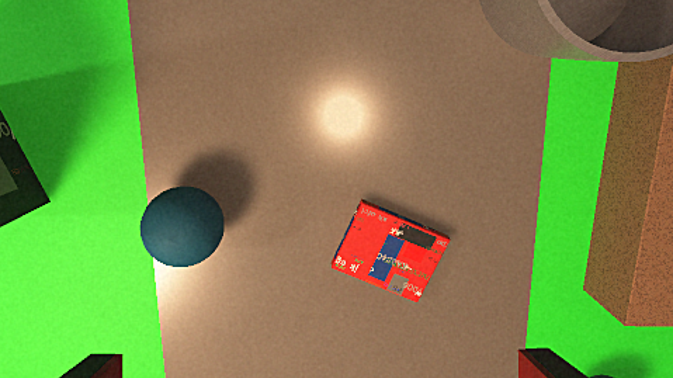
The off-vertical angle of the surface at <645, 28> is 2°.
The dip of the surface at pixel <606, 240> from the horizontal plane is 90°.
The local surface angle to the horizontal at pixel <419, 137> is 0°.
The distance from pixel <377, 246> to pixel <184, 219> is 142 mm.
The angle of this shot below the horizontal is 74°.
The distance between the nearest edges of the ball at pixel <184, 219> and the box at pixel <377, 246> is 86 mm.
